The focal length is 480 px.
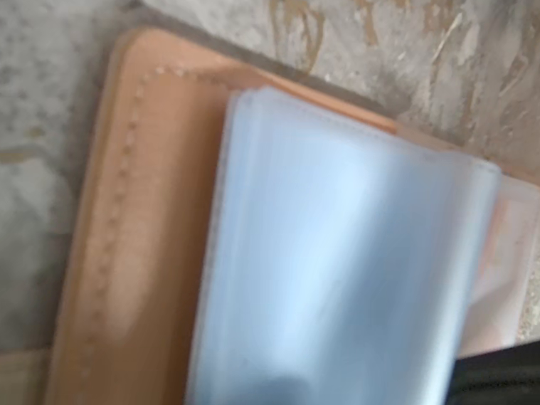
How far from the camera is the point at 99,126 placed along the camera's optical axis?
64 millimetres

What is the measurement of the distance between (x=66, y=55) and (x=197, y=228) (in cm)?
2.9

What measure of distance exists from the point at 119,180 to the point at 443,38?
8.3 cm

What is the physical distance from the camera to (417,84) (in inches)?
4.24

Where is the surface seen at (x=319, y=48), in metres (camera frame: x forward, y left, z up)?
(0.086, -0.009, 0.027)

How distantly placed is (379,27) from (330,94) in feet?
0.06

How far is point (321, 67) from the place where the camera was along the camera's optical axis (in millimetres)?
88

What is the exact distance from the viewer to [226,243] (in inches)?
2.93

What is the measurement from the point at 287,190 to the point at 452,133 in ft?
0.21

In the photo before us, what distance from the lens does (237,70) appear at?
0.07 m

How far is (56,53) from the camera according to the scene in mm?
60

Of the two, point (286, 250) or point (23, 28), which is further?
point (286, 250)

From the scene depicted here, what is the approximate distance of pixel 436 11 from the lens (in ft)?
0.35

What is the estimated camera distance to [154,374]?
0.07m

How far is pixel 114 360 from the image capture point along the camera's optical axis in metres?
0.07

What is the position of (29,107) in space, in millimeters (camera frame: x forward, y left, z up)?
(59, 29, 11)

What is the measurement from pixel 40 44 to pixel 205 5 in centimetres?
2.3

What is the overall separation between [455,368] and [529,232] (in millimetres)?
87

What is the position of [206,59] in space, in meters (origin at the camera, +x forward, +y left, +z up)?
(0.071, 0.009, 0.020)

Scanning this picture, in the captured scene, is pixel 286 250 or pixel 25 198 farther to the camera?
pixel 286 250
